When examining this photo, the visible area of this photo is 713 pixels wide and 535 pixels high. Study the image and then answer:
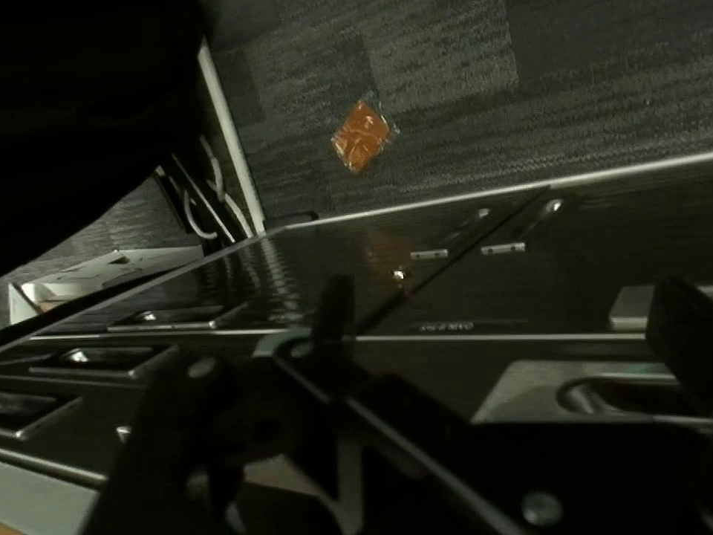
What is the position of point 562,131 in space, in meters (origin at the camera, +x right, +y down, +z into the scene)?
(0.392, -0.259, 1.009)

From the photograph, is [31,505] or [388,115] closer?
[31,505]

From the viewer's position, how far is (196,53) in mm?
1409

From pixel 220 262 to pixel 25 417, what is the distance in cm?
55.3

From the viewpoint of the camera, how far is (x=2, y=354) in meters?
0.766

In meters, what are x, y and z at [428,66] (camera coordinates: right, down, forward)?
(0.148, -0.413, 1.113)

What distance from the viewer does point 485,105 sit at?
3.520 ft

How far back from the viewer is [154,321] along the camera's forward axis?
26.43 inches

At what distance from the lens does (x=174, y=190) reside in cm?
168.8

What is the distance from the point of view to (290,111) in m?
1.357

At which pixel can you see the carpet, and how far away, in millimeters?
(440, 67), 1099 millimeters

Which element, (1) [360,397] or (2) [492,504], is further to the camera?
(1) [360,397]

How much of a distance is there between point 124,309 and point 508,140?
756mm

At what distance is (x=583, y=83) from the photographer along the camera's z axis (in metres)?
0.959

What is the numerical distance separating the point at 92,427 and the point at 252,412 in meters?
0.351

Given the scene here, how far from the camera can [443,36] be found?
3.510 ft

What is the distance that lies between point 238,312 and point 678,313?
509mm

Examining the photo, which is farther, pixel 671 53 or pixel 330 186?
pixel 330 186
